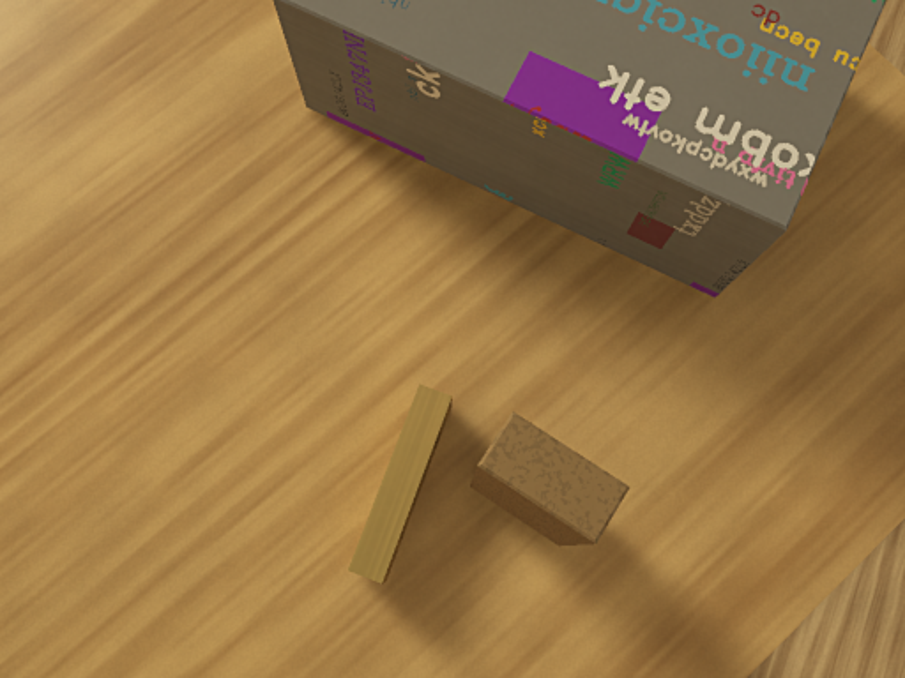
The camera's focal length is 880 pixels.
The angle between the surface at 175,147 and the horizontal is 0°.
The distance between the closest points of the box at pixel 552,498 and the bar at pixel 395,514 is 1.5 centimeters.
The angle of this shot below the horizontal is 76°.
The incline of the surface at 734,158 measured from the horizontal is 0°.
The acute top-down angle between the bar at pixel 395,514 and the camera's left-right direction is 70°.
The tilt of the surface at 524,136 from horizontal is 90°.
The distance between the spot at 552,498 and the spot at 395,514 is 6.8 centimeters.
